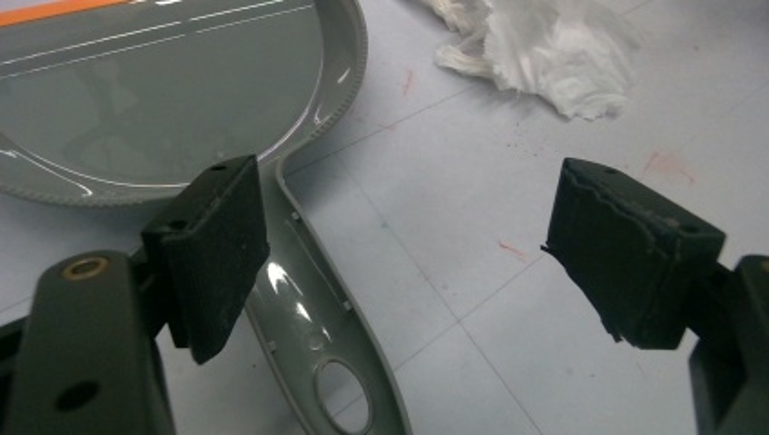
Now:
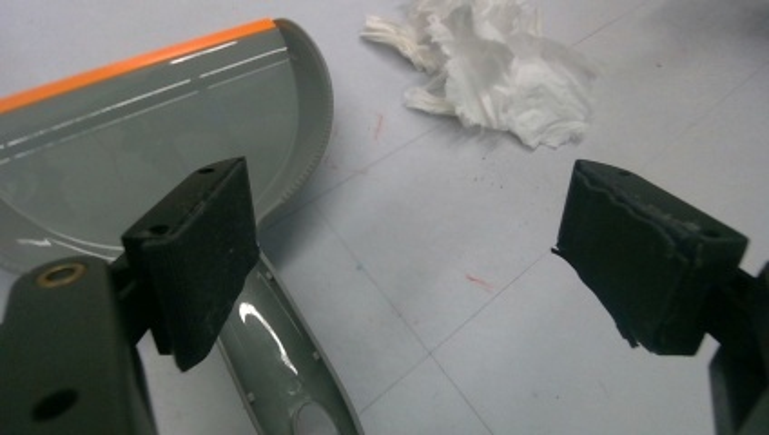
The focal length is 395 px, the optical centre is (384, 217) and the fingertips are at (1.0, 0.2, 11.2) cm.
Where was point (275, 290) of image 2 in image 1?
[300, 234]
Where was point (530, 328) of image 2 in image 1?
[564, 302]
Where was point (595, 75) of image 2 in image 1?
[639, 46]
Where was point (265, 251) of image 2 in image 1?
[291, 189]
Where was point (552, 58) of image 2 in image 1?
[595, 24]
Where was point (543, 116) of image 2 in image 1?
[582, 86]
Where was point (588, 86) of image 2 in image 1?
[630, 57]
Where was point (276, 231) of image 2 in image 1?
[296, 179]
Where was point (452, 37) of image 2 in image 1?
out of view
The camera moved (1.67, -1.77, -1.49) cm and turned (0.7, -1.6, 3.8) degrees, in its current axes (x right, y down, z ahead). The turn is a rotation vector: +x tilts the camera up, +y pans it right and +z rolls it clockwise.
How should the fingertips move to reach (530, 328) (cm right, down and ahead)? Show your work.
Match in image 1: (564, 302)
Lens distortion: small
Corrected for the turn = (564, 302) rotated by (-0.7, 1.6, -3.8) degrees = (583, 296)
Disparity in x = 583 - 530 = 53 px
Pixels from centre = 583 - 384 = 199 px
Depth = (focal length · move right - pixels from centre · move ahead) / disparity = (395 · 1.67 - 199 · (-1.49)) / 53 = (659.65 - (-296.51)) / 53 = 956.16 / 53 = 18.0 cm
Right of the camera = (x - centre x) · depth / focal length = (530 - 384) · 18.0 / 395 = 6.7 cm
Down from the camera = (y - centre y) · depth / focal length = (328 - 217) · 18.0 / 395 = 5.1 cm
Offset = (right, down, depth) - fingertips = (6.7, 5.1, 18.0) - (1.0, 0.2, 11.2) = (5.7, 4.9, 6.8) cm
Is that point where the fingertips would close? no
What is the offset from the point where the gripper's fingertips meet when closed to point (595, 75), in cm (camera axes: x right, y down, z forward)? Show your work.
Match in image 1: (639, 46)
Lens distortion: small
Corrected for the turn = (639, 46) rotated by (-0.7, 1.6, -3.8) degrees = (641, 32)
Disparity in x = 641 - 595 = 46 px
Pixels from centre = 641 - 384 = 257 px
Depth = (focal length · move right - pixels from centre · move ahead) / disparity = (395 · 1.67 - 257 · (-1.49)) / 46 = (659.65 - (-382.93)) / 46 = 1042.58 / 46 = 22.7 cm
Right of the camera ≈ 12.3 cm
Down from the camera ≈ -8.3 cm
Offset = (right, down, depth) - fingertips = (12.3, -8.3, 22.7) - (1.0, 0.2, 11.2) = (11.3, -8.5, 11.5) cm
Is that point where the fingertips would close? no
